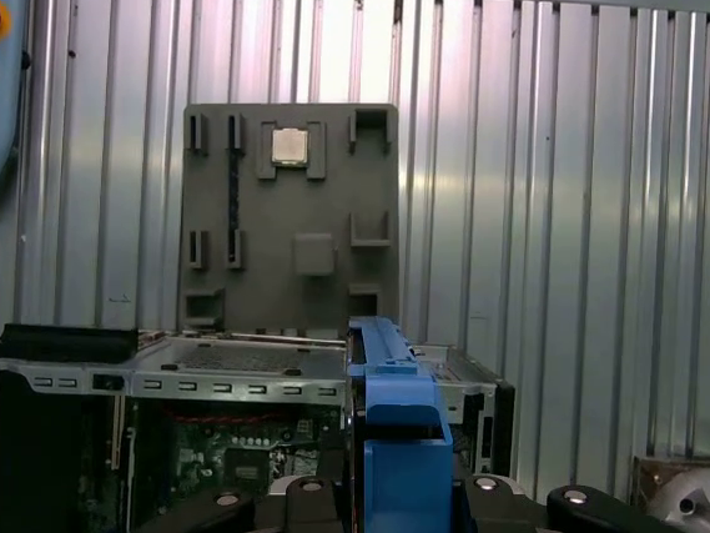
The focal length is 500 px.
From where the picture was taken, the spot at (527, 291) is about 496 mm away.
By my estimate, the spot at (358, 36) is 490 mm from the camera.
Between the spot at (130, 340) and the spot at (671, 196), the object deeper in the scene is the spot at (671, 196).
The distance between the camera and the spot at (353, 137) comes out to 454 mm.
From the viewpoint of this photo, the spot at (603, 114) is 497 mm away.
